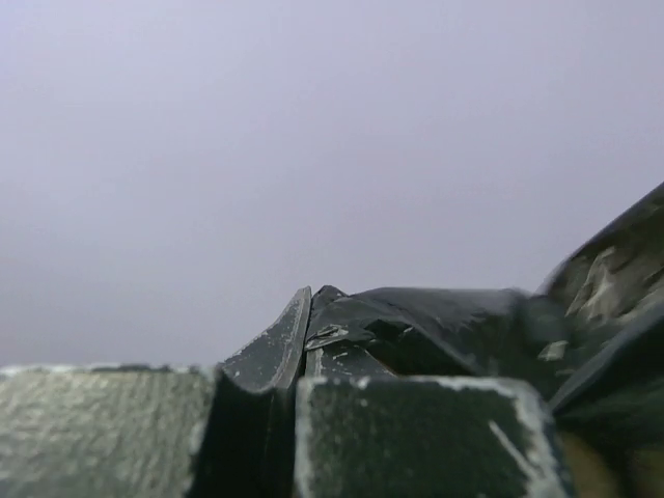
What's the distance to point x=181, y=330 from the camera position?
0.490 meters.
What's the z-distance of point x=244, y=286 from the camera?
0.478 meters.
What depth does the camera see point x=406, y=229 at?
0.476 meters.
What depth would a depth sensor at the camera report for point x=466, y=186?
0.462 meters.
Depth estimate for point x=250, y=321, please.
0.500 meters.
